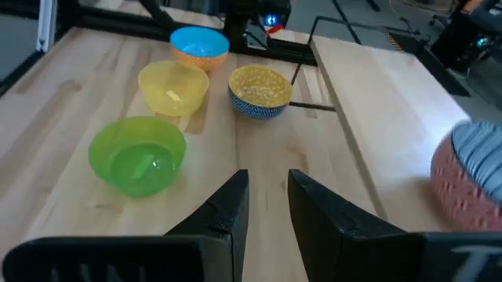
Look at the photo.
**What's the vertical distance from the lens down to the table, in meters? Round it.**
0.32 meters

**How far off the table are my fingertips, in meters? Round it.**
0.23 meters

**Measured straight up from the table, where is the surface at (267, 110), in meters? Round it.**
0.05 meters

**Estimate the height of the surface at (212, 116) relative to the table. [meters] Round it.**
0.00 meters

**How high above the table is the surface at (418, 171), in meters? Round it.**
0.15 meters

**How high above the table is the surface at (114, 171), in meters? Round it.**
0.00 meters

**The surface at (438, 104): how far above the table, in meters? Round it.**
0.15 meters

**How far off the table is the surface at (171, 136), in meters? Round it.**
0.03 meters

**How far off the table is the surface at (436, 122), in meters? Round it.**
0.15 meters

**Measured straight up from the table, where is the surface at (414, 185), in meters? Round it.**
0.15 meters

